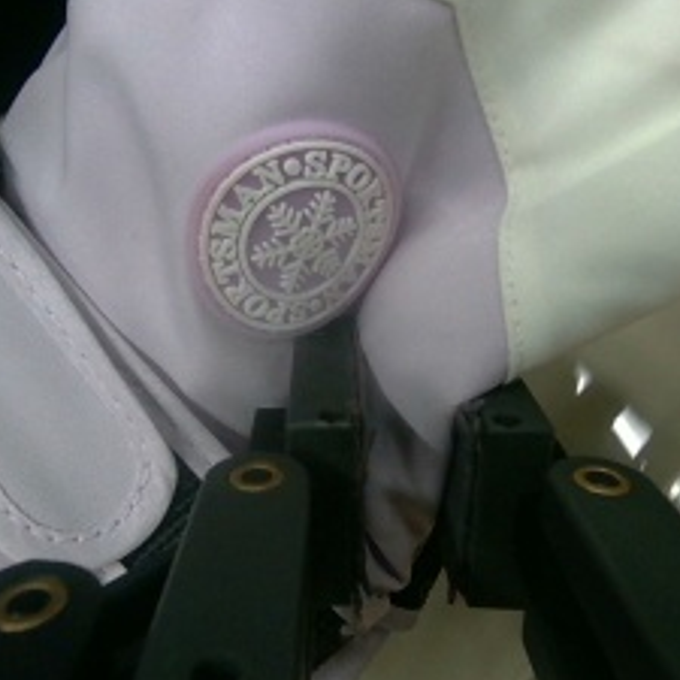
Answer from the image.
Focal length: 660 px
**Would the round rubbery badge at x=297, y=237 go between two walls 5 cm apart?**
yep

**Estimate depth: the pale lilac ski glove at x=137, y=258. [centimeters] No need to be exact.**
8 cm

